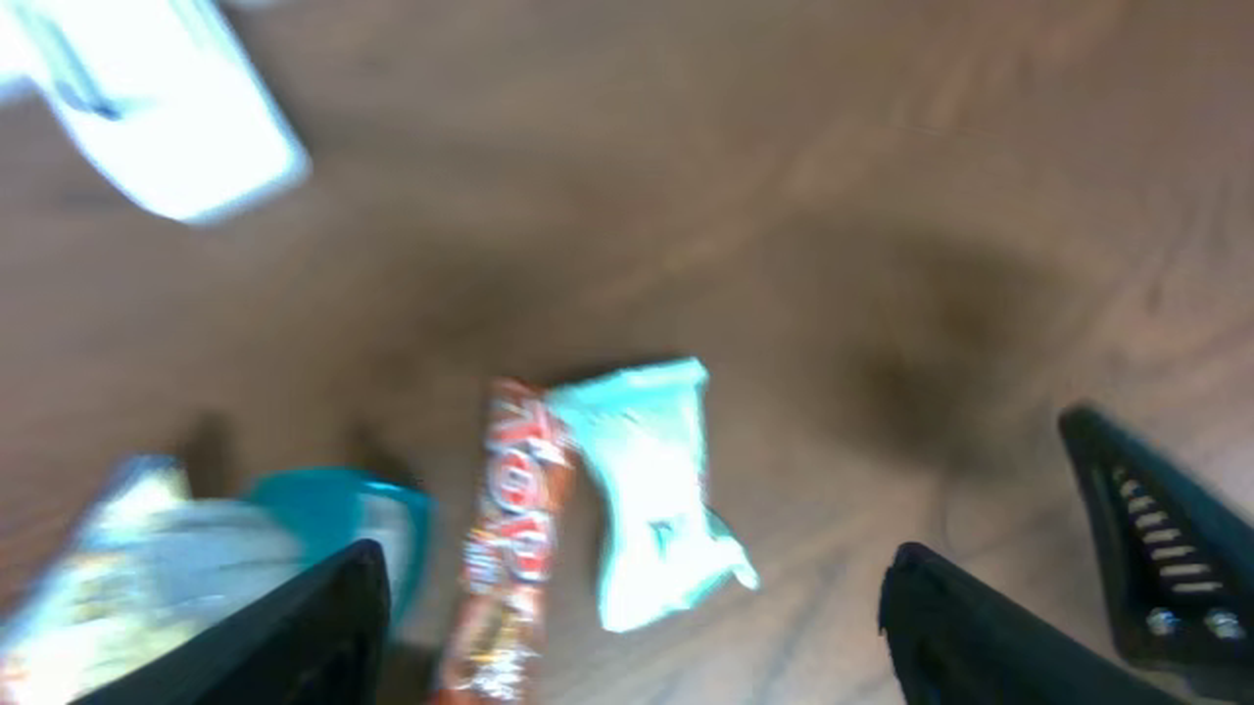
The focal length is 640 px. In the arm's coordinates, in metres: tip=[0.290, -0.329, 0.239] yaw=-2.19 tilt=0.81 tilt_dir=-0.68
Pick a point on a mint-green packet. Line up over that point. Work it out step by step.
Mint-green packet: pixel (647, 490)
Where the gripper would land: (592, 585)
Error right in the picture ≈ 0.026 m
Error up in the picture ≈ 0.045 m
Picture right, in the arm's axes = (cos(yaw), sin(yaw)) = (cos(-2.19), sin(-2.19)) = (-0.580, -0.814)
Picture up, in the arm's axes = (-sin(yaw), cos(yaw)) = (0.814, -0.580)
Move = error right · picture right + error up · picture up = 0.026 · (-0.580, -0.814) + 0.045 · (0.814, -0.580) = (0.022, -0.047) m
Goal = tip + move = (0.290, -0.329) + (0.022, -0.047) = (0.312, -0.376) m
Length of the move = √(0.022² + (-0.047)²) = 0.052 m
Lined up before the move (within 0.02 m)? 0.052 ≥ 0.02, so no
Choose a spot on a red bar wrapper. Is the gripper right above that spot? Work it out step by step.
Red bar wrapper: pixel (506, 559)
Where the gripper would land: (592, 585)
Error right in the picture ≈ -0.043 m
Error up in the picture ≈ 0.012 m
Picture right, in the arm's axes = (cos(yaw), sin(yaw)) = (cos(-2.19), sin(-2.19)) = (-0.580, -0.814)
Picture up, in the arm's axes = (-sin(yaw), cos(yaw)) = (0.814, -0.580)
Move = error right · picture right + error up · picture up = -0.043 · (-0.580, -0.814) + 0.012 · (0.814, -0.580) = (0.035, 0.028) m
Goal = tip + move = (0.290, -0.329) + (0.035, 0.028) = (0.325, -0.301) m
Length of the move = √(0.035² + 0.028²) = 0.045 m
Lined up (within 0.02 m)? 0.045 ≥ 0.02, so no
